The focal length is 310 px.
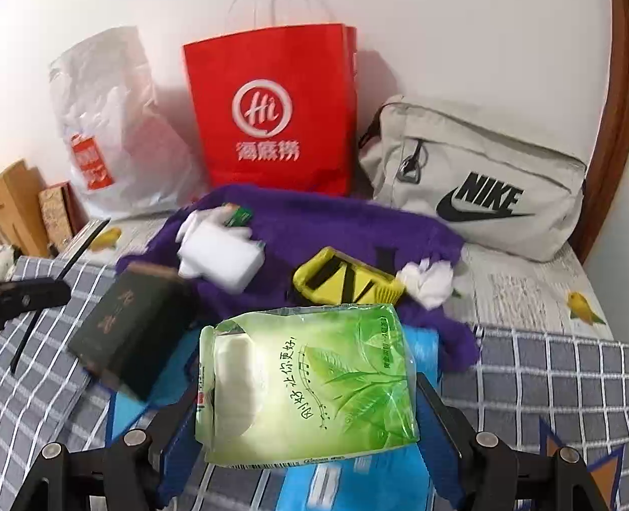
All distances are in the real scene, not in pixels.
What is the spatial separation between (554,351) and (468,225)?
0.200 m

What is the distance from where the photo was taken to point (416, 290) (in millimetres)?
286

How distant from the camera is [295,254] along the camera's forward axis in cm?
38.0

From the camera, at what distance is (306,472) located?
146 mm

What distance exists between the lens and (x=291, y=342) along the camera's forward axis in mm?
105

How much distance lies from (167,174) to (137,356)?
319mm

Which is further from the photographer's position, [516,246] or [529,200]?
[516,246]

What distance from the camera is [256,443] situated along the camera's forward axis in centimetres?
8.3

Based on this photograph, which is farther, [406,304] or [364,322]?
[406,304]

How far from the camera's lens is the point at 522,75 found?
375 millimetres

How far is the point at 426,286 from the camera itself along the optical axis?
0.280m

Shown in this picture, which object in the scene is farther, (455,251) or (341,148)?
(341,148)

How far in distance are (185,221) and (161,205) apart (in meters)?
0.137

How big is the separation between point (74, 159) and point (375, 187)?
49.9 cm

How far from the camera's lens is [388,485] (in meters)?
0.136

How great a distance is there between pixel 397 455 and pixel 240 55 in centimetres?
45.9

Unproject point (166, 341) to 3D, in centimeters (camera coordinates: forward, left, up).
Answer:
(26.2, 14.1, -7.8)

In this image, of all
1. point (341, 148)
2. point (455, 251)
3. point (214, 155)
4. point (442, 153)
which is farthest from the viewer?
point (214, 155)

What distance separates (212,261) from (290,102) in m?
0.234

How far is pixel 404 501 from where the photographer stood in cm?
12.8

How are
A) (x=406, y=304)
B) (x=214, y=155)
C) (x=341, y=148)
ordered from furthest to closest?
(x=214, y=155) > (x=341, y=148) > (x=406, y=304)

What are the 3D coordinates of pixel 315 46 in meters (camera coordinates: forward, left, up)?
(0.327, -0.002, 0.265)

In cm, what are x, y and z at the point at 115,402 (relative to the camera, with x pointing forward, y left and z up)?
(23.0, 19.4, -13.5)
